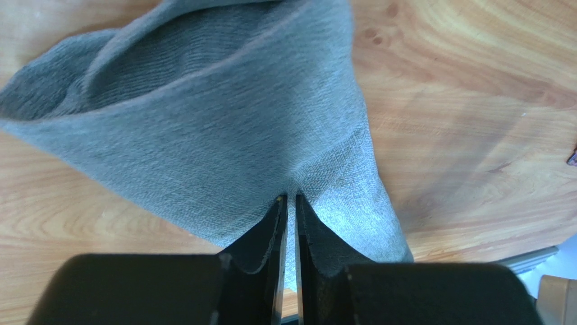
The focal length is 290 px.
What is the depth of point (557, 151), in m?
0.259
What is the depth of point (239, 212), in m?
0.147
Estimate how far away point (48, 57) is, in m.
0.079
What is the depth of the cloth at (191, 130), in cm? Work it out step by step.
True span: about 13.3 cm
Endpoints: (6, 130), (368, 130)
Span in pixels = 368 - 6 = 362 px
Depth = focal length * true span / span in pixels = 290 * 13.3 / 362 = 10.7 cm
